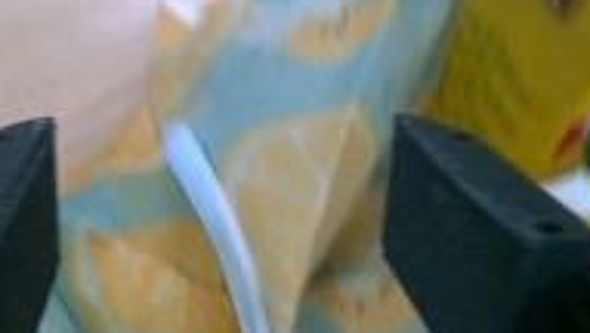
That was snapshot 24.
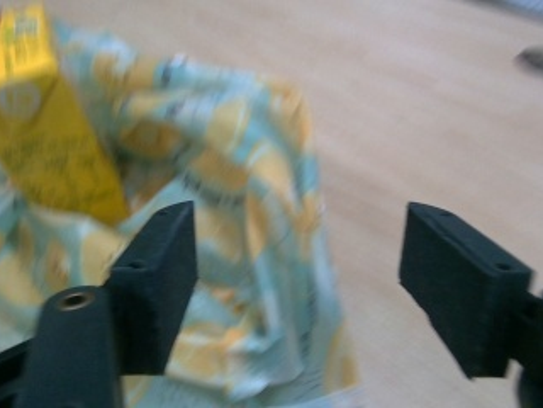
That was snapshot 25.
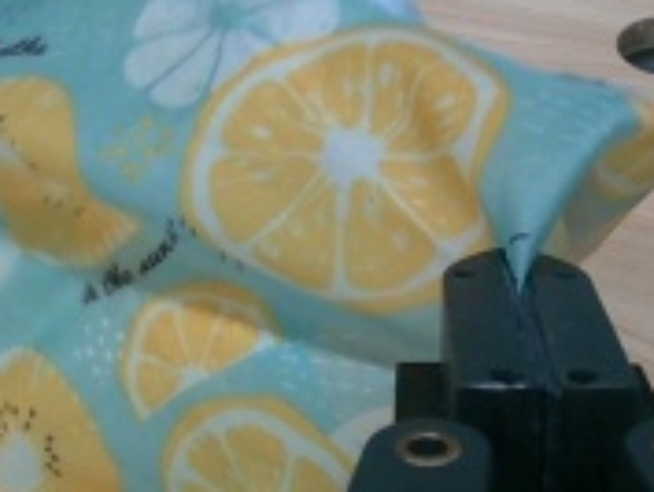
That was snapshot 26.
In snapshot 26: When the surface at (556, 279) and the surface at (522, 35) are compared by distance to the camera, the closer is the surface at (556, 279).
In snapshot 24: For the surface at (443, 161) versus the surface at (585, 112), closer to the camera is the surface at (443, 161).
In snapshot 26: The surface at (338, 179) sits 16.8 cm from the camera.
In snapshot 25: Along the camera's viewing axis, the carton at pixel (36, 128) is 15.5 cm out.
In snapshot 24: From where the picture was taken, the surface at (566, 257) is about 7.5 cm away.
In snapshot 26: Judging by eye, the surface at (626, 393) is 7.7 cm from the camera.
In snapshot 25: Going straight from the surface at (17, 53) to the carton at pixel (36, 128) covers 3.0 cm.
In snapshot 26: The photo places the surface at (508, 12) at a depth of 38.7 cm.
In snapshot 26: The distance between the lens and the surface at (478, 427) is 7.9 cm.
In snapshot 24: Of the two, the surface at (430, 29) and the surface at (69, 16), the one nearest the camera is the surface at (430, 29).
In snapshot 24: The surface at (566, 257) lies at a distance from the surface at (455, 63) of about 10.9 cm.
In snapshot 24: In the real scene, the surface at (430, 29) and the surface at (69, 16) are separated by 15.6 cm, point to point.
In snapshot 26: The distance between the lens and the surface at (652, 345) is 24.1 cm.
